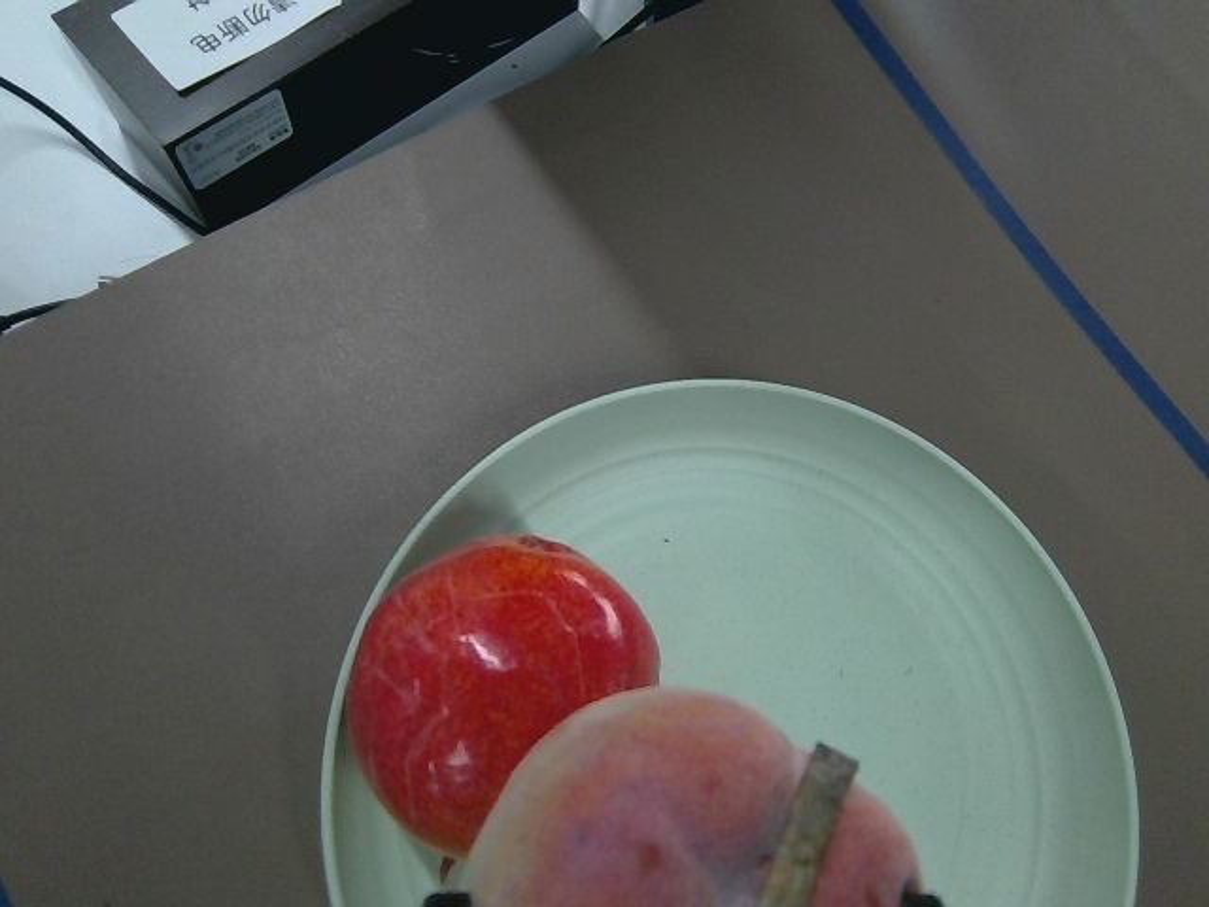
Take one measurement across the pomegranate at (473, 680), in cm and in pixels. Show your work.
Real size ~ 7.4 cm
Opposite edges: (366, 779), (597, 567)
Size in the image = sqrt((597 - 366)**2 + (779 - 567)**2) = 314 px
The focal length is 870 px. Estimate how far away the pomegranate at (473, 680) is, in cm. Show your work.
Depth = focal length * real size / size in the image = 870 * 7.4 / 314 = 20.5 cm
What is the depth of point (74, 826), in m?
0.241
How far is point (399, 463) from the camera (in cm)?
28.2
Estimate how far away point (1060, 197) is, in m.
0.350
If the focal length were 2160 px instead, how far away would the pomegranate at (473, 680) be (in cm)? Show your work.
Depth = focal length * real size / size in the image = 2160 * 7.4 / 314 = 50.9 cm
